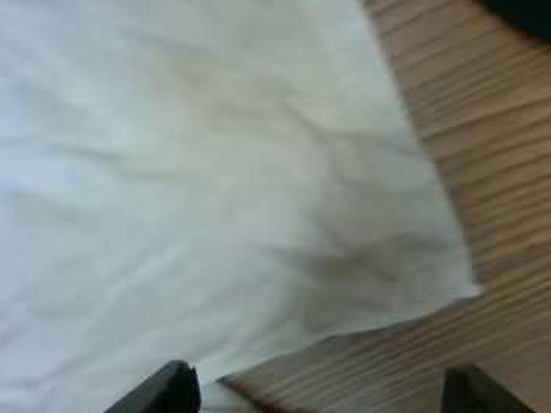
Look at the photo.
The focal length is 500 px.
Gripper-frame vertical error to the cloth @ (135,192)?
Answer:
down 26 mm
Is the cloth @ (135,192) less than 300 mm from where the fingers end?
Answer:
yep
